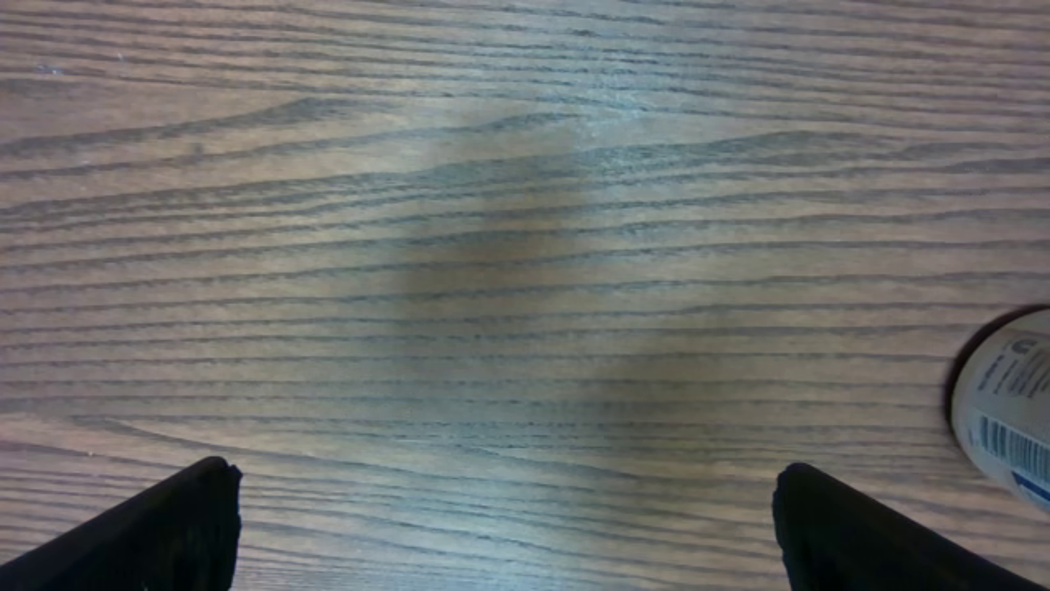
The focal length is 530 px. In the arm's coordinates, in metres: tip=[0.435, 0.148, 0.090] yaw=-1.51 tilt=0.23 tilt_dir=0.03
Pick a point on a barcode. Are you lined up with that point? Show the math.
Barcode: pixel (1008, 444)
Where the gripper would land: (519, 339)
Error right in the image ≈ 0.149 m
Error up in the image ≈ -0.023 m
Image right, in the arm's axes = (cos(yaw), sin(yaw)) = (cos(-1.51), sin(-1.51)) = (0.061, -0.998)
Image up, in the arm's axes = (-sin(yaw), cos(yaw)) = (0.998, 0.061)
Move = error right × image right + error up × image up = 0.149 × (0.061, -0.998) + (-0.023) × (0.998, 0.061) = (-0.014, -0.150) m
Goal = tip + move = (0.435, 0.148) + (-0.014, -0.150) = (0.421, -0.002) m
Distance to move = √((-0.014)² + (-0.150)²) = 0.151 m
Lined up (within 0.02 m)? 0.151 ≥ 0.02, so no
